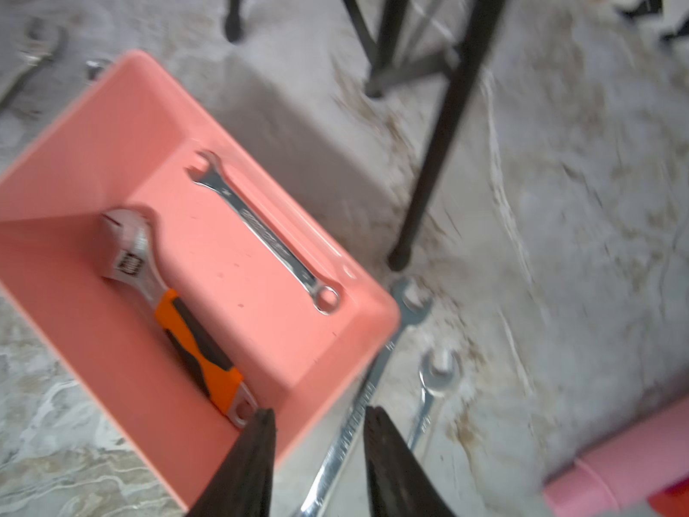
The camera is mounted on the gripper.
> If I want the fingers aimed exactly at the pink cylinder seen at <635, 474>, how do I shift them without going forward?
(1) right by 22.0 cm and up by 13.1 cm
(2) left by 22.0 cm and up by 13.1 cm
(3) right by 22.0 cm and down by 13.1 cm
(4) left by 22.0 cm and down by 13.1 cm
3
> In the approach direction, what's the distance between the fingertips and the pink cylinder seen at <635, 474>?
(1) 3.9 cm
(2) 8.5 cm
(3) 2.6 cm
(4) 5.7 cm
4
